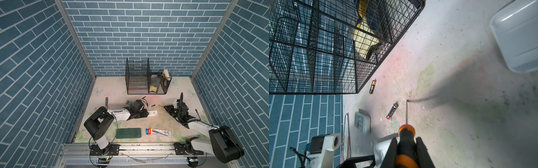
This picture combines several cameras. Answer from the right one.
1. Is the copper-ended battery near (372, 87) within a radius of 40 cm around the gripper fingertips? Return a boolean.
True
